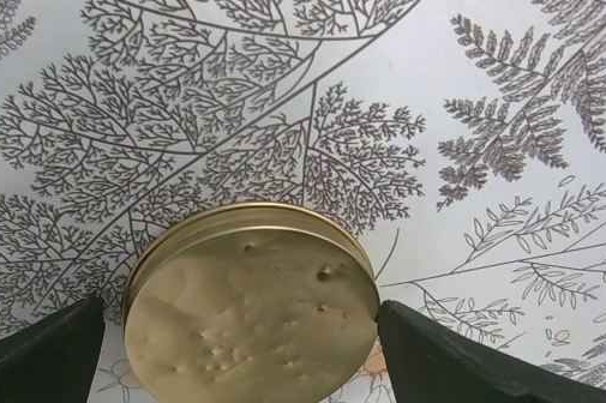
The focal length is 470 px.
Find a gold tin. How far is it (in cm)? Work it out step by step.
Location: (215, 350)
Endpoints: (124, 312), (375, 312)
Size in pixels = 375 - 124 = 251 px
Actual size ≈ 7.6 cm
Distance = focal length × actual size / size in pixels = 470 × 7.6 / 251 = 14.2 cm
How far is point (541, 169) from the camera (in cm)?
14.2
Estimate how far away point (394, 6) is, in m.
0.113
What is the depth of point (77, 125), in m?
0.120
